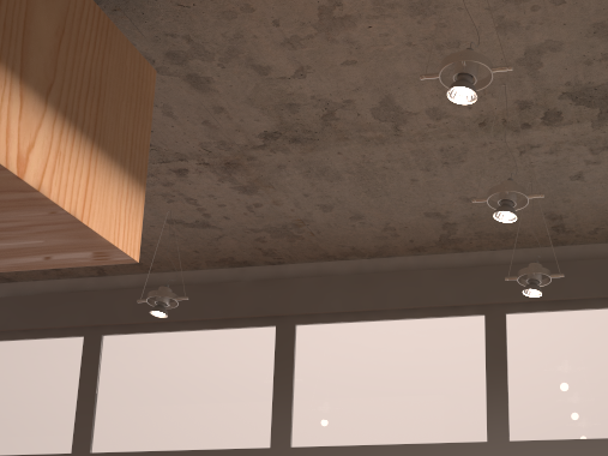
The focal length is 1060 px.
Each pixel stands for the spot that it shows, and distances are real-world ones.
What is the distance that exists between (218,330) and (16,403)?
1.11m

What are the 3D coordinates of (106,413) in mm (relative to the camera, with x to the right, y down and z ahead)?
(-966, 911, 5273)

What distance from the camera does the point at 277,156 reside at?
4068 millimetres

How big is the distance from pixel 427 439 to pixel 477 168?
4.46 ft

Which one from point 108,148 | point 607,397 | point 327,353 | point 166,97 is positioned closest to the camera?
point 108,148

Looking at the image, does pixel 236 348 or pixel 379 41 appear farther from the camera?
pixel 236 348

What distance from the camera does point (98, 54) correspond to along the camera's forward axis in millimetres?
2746

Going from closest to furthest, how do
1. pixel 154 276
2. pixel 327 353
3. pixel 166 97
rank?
pixel 166 97 → pixel 327 353 → pixel 154 276

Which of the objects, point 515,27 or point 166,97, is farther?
point 166,97

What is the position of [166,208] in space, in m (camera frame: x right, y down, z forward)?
(-0.59, -0.08, 4.62)

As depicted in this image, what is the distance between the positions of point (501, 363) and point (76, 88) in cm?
274

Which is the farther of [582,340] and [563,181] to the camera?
[582,340]

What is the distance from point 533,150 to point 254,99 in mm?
1067

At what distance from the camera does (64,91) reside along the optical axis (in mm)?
2565

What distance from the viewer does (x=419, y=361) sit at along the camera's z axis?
488cm

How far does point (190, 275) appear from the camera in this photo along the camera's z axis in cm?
541

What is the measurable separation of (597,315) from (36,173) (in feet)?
9.92

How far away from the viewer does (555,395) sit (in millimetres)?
4628

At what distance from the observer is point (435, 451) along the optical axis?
4.70 meters

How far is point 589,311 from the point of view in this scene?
471 cm

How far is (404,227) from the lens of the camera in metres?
4.72

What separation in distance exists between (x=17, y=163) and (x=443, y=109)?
171cm

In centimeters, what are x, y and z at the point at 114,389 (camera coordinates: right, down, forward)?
(-93, 80, 531)
